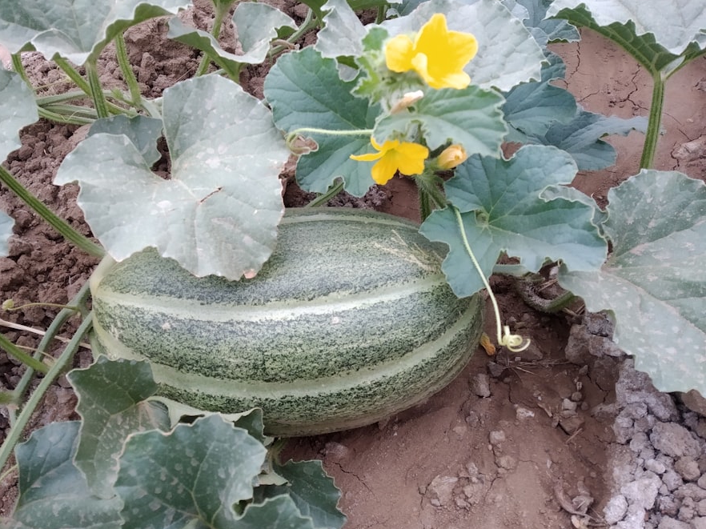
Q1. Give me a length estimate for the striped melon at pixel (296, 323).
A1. 9.3 inches

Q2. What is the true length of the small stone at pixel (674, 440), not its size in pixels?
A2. 1.3 inches

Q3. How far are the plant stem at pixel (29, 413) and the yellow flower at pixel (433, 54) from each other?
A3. 13.3 inches

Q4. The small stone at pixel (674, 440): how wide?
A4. 0.8 inches

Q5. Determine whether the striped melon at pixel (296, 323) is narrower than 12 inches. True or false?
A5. true

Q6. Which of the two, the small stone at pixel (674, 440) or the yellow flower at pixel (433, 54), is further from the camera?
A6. the small stone

